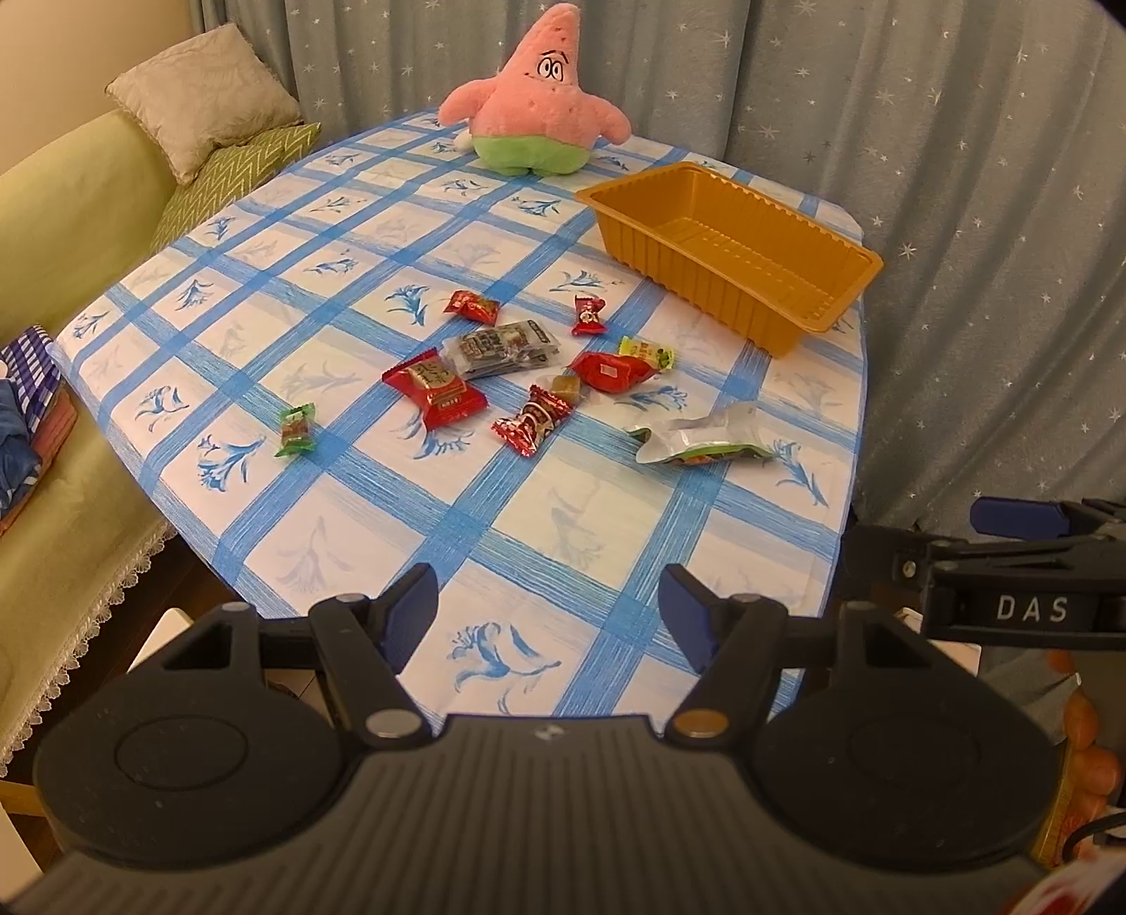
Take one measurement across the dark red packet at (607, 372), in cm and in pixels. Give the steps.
Physical size ~ 5.8 cm
Edges: (570, 367), (646, 378)
Apparent size = sqrt((646 - 570)**2 + (378 - 367)**2) = 77 px
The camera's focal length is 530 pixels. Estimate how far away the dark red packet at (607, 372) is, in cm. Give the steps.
Depth = focal length * physical size / apparent size = 530 * 5.8 / 77 = 39.9 cm
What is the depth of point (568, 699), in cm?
25.8
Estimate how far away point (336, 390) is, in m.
0.39
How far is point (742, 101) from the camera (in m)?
0.74
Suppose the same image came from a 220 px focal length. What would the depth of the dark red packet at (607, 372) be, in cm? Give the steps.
Depth = focal length * physical size / apparent size = 220 * 5.8 / 77 = 16.6 cm
